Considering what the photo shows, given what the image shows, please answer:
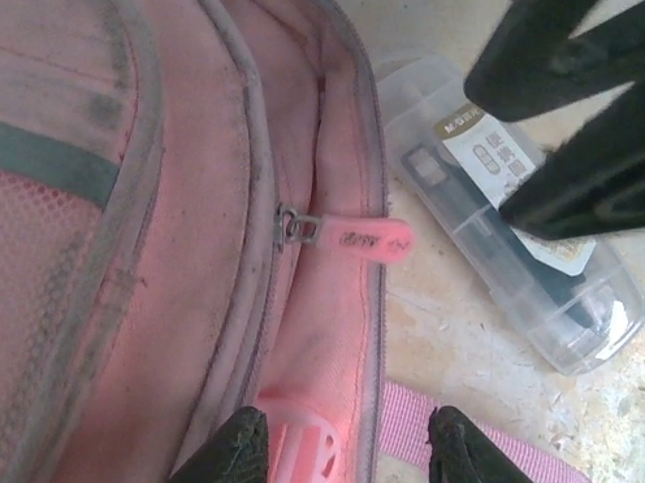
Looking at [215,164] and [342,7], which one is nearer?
[215,164]

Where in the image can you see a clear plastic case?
(476, 229)

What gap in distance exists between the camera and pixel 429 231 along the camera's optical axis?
0.196m

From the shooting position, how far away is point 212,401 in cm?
11.1

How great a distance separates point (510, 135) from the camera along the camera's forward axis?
0.621ft

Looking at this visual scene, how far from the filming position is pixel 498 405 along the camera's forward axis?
0.591 feet

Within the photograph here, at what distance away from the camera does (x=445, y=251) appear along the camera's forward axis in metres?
0.194

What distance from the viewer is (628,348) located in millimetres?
183

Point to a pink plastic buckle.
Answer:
(299, 453)

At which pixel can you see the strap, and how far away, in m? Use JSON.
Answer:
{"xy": [552, 478], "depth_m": 0.167}

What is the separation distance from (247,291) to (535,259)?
109 mm

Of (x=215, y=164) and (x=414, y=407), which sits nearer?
(x=215, y=164)

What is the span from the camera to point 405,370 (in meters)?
0.184

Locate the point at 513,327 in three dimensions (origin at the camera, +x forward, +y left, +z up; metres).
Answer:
(0.185, -0.071, -0.032)

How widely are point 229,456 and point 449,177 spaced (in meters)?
0.144

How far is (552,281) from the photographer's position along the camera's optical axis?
177 millimetres

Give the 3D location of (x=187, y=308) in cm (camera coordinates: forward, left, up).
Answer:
(11.7, 3.1, -1.5)

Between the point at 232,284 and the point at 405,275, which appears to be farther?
the point at 405,275

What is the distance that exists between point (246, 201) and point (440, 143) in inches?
4.12
